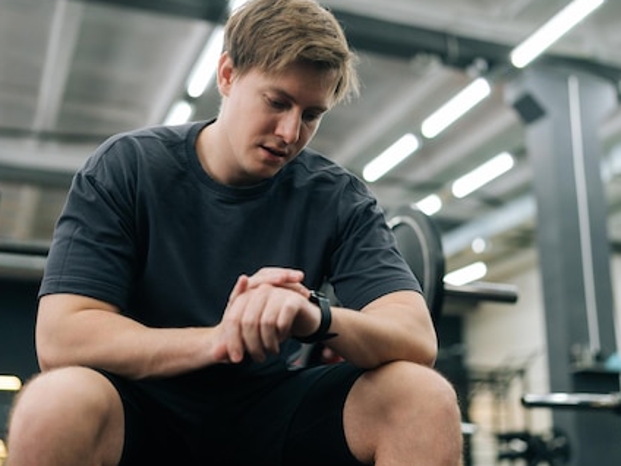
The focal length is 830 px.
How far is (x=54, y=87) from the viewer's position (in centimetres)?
651

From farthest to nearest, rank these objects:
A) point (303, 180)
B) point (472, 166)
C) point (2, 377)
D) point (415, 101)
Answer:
point (2, 377)
point (472, 166)
point (415, 101)
point (303, 180)

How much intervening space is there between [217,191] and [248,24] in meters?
0.26

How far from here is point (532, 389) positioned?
10862mm

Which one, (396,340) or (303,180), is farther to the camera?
(303,180)

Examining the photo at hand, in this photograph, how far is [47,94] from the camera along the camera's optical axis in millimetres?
6680

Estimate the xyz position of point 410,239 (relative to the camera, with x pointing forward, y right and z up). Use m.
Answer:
(1.53, 0.19, -0.01)

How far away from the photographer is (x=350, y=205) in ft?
4.18

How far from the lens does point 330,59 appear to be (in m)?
1.21

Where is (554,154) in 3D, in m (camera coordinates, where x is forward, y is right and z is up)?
(5.54, 1.64, 0.53)

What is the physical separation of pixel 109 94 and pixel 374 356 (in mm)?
6135

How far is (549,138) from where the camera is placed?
5.61 metres

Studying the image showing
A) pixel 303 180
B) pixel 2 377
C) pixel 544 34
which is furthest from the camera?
pixel 2 377

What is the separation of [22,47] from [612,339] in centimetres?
458

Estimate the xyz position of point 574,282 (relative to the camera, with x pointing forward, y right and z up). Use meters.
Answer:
(5.34, 1.71, -0.32)

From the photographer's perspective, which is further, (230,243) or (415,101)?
(415,101)

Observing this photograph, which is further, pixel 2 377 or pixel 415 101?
pixel 2 377

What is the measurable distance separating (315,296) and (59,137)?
7.02 metres

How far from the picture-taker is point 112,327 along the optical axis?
1016mm

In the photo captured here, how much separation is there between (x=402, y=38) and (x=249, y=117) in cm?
430

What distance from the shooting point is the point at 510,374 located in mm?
10122

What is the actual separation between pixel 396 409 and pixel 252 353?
0.19 m

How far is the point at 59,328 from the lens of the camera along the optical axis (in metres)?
1.03
